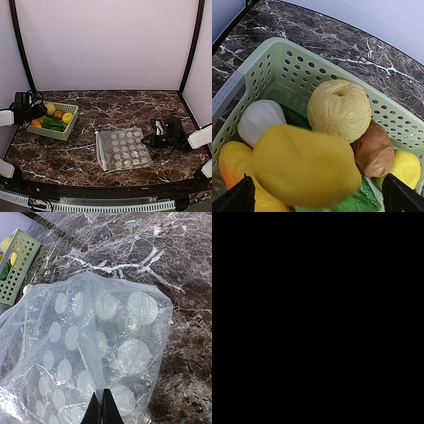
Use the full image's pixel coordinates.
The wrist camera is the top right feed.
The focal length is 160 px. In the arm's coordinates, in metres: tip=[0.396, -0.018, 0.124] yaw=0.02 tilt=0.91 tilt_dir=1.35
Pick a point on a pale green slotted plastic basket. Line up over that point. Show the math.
Pale green slotted plastic basket: pixel (215, 108)
Going straight down, the gripper lands at: (311, 184)
Error right in the image ≈ -0.084 m
Error up in the image ≈ 0.055 m
Image right, in the arm's axes = (cos(yaw), sin(yaw)) = (cos(0.02), sin(0.02)) = (1.000, 0.020)
Image up, in the arm's axes = (-sin(yaw), cos(yaw)) = (-0.020, 1.000)
Move = error right · image right + error up · image up = -0.084 · (1.000, 0.020) + 0.055 · (-0.020, 1.000) = (-0.085, 0.053) m
New position = tip + move = (0.396, -0.018) + (-0.085, 0.053) = (0.311, 0.035) m
Distance to move = √((-0.085)² + 0.053²) = 0.100 m
Lined up to begin with (within 0.02 m)? 0.100 ≥ 0.02, so no
